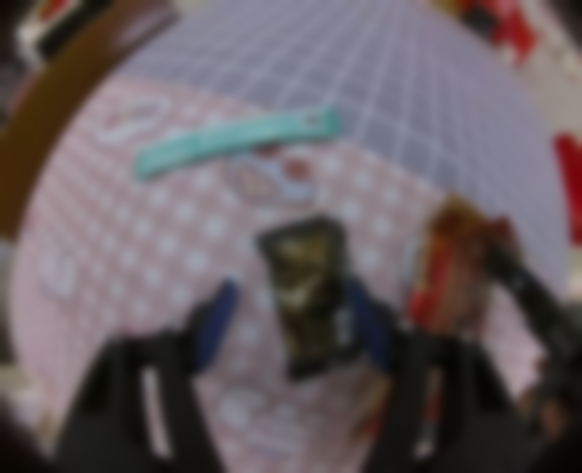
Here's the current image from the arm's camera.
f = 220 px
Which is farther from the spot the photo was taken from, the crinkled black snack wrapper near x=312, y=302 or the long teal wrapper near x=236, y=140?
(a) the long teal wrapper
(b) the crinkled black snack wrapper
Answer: a
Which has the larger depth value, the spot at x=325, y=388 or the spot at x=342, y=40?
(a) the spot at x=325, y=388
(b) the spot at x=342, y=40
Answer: b
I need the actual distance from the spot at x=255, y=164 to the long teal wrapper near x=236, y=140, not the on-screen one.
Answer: 0.022 metres
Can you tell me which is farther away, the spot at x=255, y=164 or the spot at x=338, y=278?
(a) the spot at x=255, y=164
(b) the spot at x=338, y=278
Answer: a
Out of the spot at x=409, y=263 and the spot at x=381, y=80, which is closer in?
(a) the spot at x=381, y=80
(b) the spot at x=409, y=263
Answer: b
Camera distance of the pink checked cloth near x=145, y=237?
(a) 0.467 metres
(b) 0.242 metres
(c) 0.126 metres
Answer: c
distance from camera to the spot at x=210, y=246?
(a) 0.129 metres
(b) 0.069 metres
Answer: a
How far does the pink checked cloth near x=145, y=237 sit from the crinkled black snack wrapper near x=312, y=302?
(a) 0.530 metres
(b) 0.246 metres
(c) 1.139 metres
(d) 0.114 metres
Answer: d
